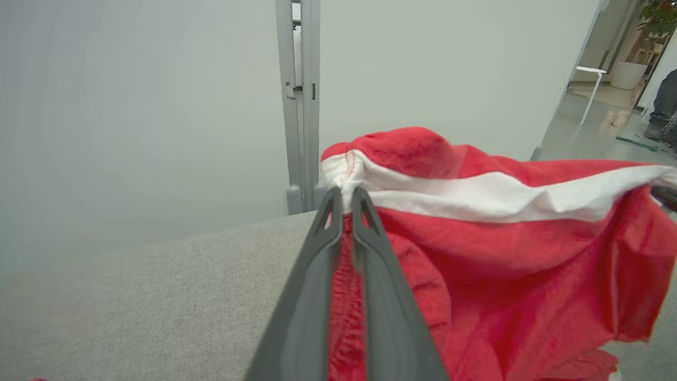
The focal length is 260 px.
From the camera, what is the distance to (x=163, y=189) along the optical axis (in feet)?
1.856

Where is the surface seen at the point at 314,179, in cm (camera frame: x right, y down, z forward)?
(-6.5, -0.4, 68.4)

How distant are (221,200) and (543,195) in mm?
631

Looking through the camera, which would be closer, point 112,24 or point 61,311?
point 61,311

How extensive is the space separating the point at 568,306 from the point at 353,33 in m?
0.557

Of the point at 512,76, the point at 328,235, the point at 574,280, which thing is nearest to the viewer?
the point at 328,235

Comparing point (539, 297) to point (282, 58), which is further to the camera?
point (282, 58)

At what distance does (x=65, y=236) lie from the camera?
0.534 metres

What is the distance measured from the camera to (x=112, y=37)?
1.359 ft

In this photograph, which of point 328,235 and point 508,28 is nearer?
point 328,235

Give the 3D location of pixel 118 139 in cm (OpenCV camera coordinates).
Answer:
(-42.9, -8.0, 48.8)

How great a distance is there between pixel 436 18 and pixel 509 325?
633mm

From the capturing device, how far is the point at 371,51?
571mm

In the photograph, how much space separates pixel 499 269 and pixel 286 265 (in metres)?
0.220

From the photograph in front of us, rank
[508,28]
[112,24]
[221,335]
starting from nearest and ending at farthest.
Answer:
[221,335] < [112,24] < [508,28]

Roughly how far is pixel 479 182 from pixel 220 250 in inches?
11.88

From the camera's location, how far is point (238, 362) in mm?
204

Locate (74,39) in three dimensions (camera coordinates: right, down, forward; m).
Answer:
(-0.433, -0.231, 0.396)

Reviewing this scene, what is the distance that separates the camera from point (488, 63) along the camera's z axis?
2.304 ft

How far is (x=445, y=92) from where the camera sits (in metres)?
0.694

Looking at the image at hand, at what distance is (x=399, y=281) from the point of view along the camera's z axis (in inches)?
2.53

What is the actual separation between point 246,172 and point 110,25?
352mm

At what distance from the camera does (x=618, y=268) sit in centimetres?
17.0
